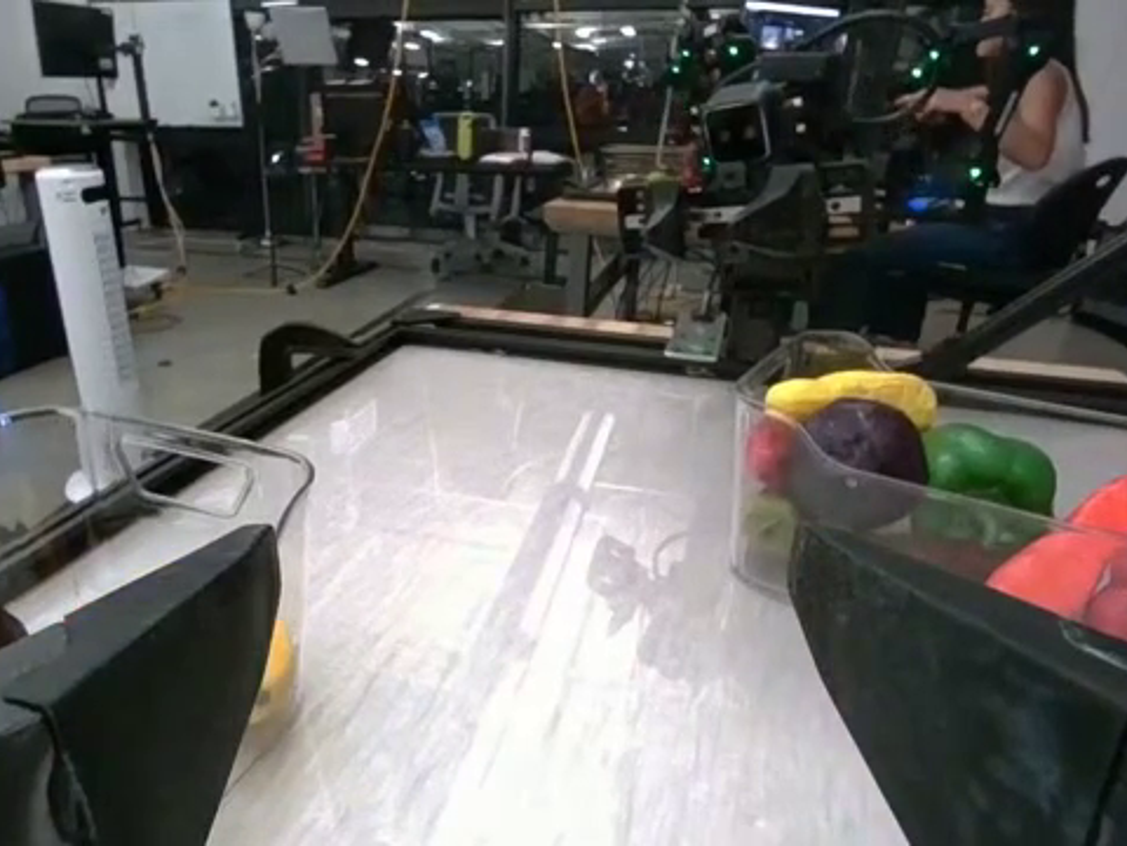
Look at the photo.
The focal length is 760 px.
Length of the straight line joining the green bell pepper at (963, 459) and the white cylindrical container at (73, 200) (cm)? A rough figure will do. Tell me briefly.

Around 208 cm, point to point.

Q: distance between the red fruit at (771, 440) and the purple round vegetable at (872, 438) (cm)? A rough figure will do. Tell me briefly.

Straight line: 5 cm.

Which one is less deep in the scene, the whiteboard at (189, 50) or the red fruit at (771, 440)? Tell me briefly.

The red fruit sits closer.

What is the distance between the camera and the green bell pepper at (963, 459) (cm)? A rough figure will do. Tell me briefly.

Somewhere near 40 cm.

